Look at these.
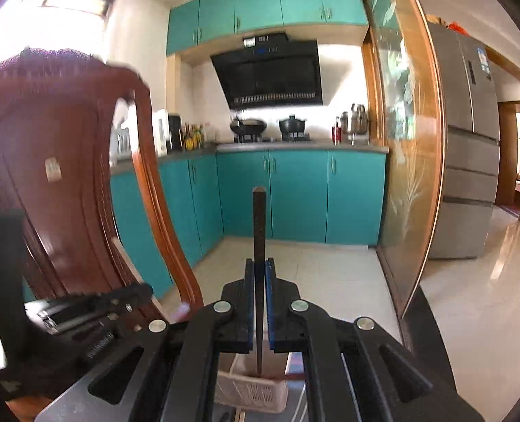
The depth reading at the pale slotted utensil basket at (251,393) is 213 millimetres.
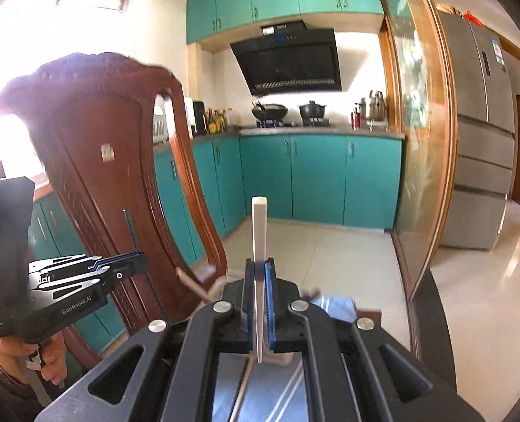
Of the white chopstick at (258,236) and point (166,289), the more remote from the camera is point (166,289).
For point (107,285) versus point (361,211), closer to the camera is point (107,285).
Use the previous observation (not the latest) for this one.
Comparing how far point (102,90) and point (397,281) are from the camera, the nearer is point (102,90).
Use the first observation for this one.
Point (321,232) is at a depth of 1597 millimetres.
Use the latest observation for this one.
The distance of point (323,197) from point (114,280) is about 1612 millimetres.
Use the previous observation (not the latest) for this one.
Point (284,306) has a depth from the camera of 82 millimetres.
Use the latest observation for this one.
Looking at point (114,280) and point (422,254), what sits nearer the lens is point (114,280).
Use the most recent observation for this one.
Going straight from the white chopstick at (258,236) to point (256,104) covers 1670 millimetres.
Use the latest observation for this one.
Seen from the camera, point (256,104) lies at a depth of 1539 millimetres.
